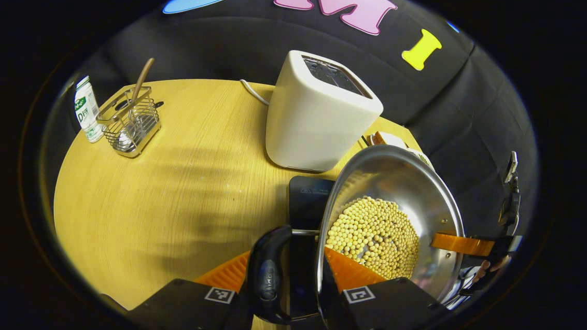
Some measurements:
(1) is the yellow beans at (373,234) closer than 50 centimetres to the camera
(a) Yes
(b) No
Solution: a
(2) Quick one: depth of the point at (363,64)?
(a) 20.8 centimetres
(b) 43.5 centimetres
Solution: b
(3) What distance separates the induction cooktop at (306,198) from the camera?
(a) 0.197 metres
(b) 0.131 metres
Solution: a
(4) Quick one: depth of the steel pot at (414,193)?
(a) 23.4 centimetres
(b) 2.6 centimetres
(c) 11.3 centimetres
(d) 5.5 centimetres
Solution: a
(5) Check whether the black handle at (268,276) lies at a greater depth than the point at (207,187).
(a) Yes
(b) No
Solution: b
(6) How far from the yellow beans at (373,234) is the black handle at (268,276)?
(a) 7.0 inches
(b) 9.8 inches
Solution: a
